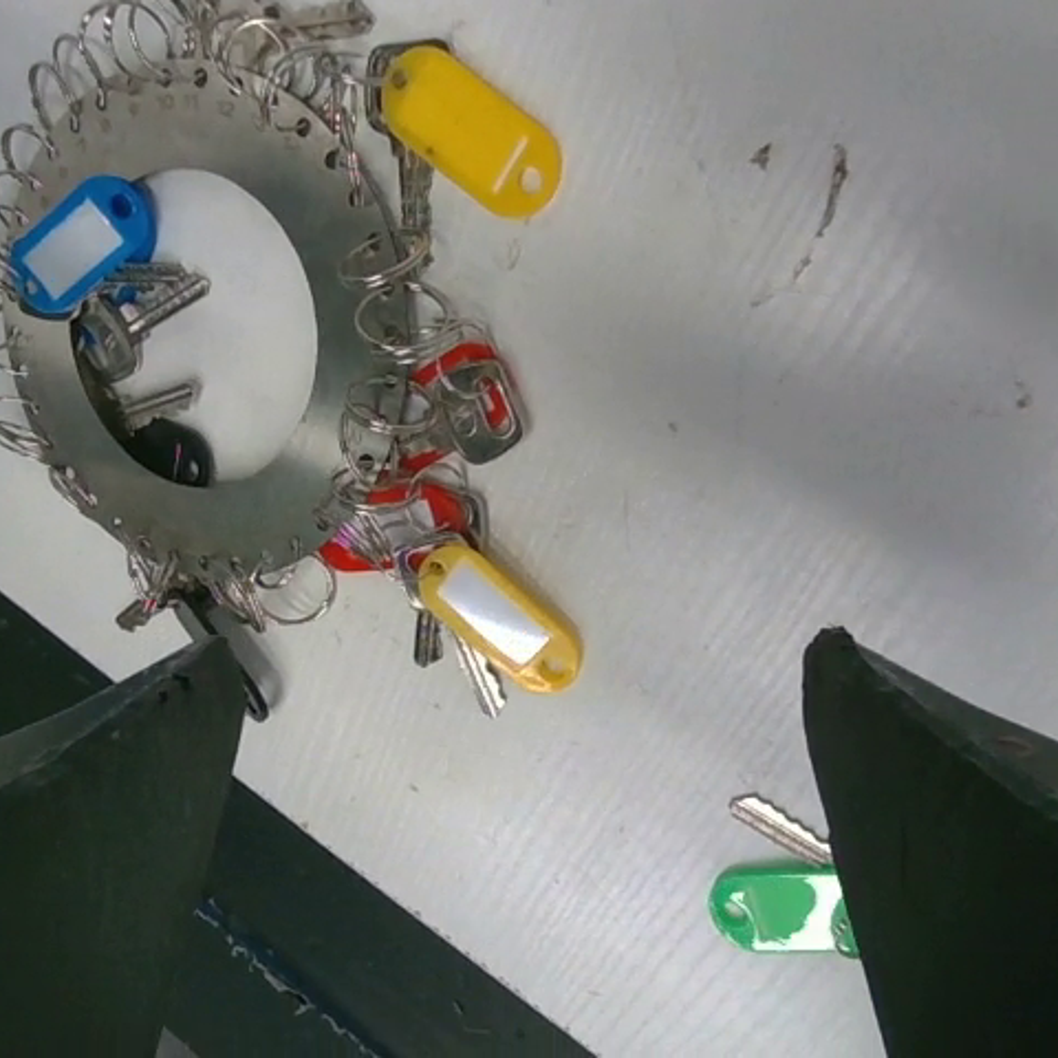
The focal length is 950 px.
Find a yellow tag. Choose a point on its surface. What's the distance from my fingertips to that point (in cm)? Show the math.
Where the fingertips would meet: at (520, 651), depth ~ 14.9 cm
Yellow tag: at (459, 122), depth ~ 21.6 cm
Forward = object depth - fingertip depth = 21.6 - 14.9 = 6.7 cm
Right of the fingertips ~ -1.4 cm
Down from the fingertips ~ -11.2 cm
Distance = sqrt(forward**2 + right**2 + down**2) = sqrt(6.7**2 + (-1.4)**2 + (-11.2)**2) = 13.1 cm
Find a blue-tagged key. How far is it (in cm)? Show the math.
Pixel: (95, 236)
Opposite edges: (57, 207), (104, 276)
Size in pixels = sqrt((104 - 57)**2 + (276 - 207)**2) = 83 px
Physical size ~ 2.2 cm
Distance = focal length * physical size / size in pixels = 950 * 2.2 / 83 = 25.2 cm
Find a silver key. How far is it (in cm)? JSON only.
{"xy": [166, 402], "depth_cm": 27.8}
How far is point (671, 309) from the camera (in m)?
0.213
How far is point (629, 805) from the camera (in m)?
0.251
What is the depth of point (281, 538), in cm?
26.7
